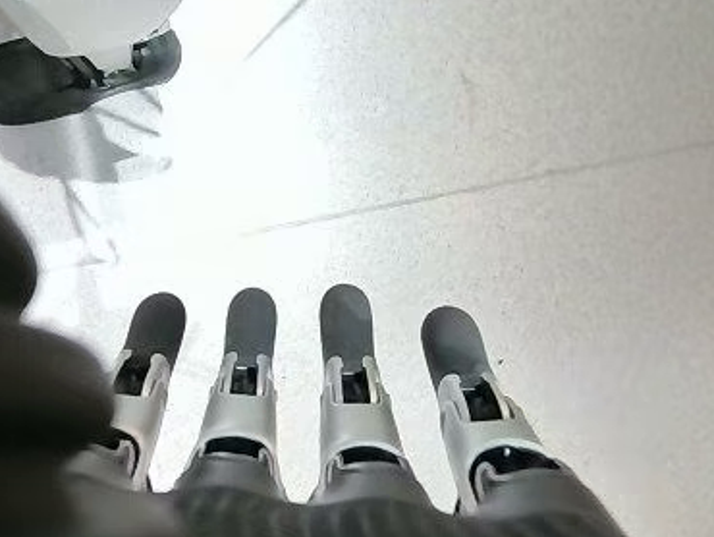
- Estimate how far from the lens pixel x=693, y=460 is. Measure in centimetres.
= 72.3
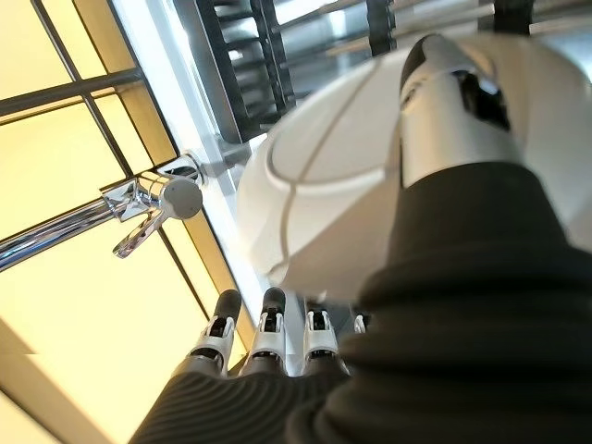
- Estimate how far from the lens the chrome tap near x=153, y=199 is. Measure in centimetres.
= 28.5
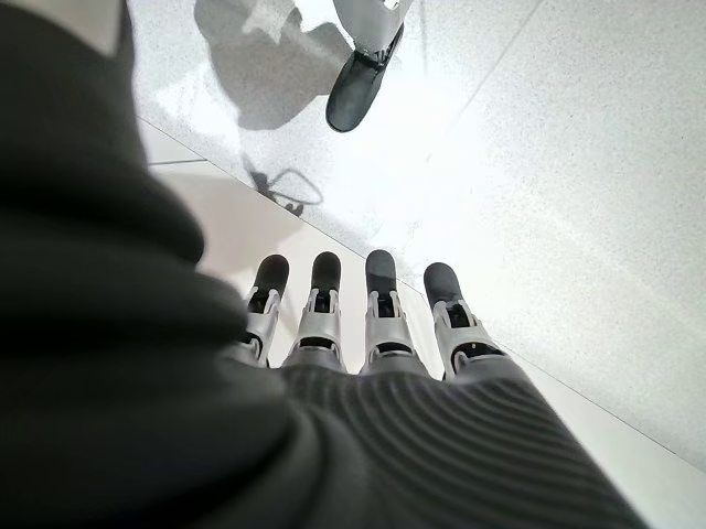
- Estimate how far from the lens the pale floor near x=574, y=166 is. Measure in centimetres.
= 53.7
